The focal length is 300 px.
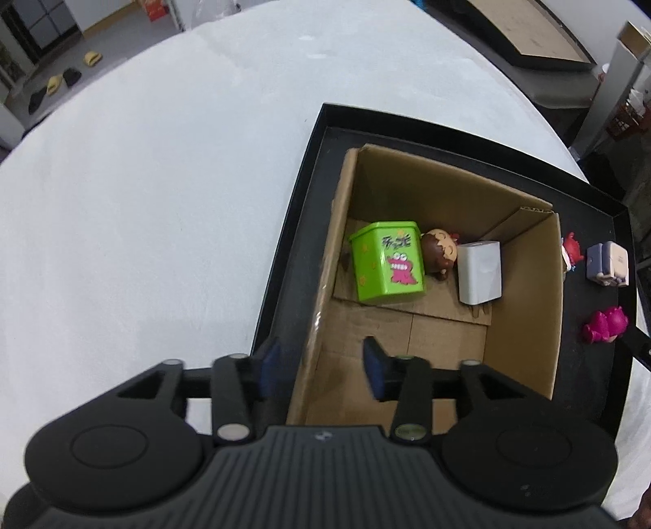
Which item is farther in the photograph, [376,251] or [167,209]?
[167,209]

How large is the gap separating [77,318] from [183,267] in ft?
0.498

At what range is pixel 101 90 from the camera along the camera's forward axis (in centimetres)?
35.4

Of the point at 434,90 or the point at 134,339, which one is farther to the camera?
the point at 434,90

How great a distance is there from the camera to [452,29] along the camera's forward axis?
412mm

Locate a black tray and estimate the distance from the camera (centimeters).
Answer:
[293, 227], 26.0 centimeters

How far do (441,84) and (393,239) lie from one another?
281mm

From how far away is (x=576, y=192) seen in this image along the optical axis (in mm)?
260

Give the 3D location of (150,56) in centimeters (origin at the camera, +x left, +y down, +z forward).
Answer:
(30.5, -38.2, 37.0)

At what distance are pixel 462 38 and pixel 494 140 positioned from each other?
12.33 inches

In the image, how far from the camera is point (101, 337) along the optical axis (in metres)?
0.246

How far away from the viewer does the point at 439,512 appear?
0.036 metres

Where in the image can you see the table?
(142, 212)

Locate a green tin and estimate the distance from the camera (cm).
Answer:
(387, 262), 19.6 cm

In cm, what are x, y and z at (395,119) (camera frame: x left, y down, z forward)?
(-7.2, -14.9, 26.4)

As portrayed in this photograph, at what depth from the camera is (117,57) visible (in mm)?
1075

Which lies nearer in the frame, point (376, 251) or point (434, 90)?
point (376, 251)

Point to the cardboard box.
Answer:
(525, 293)

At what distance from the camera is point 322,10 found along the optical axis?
384 millimetres

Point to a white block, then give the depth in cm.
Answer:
(480, 272), 21.3 cm

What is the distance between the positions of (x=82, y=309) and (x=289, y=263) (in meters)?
0.240

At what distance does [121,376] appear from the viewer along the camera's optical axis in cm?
23.5
